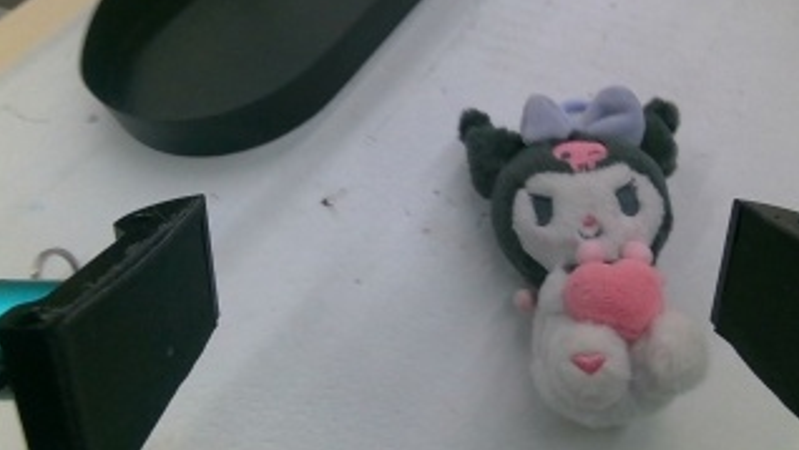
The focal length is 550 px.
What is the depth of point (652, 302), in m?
0.163
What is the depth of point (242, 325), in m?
0.231
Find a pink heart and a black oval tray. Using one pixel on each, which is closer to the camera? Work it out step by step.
Pink heart: pixel (614, 297), depth ≈ 16.3 cm
Black oval tray: pixel (237, 28), depth ≈ 33.2 cm
Compare the depths: 16.3 < 33.2
Answer: pink heart
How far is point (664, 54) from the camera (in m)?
0.283
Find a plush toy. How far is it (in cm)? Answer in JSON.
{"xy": [571, 174], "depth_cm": 19.0}
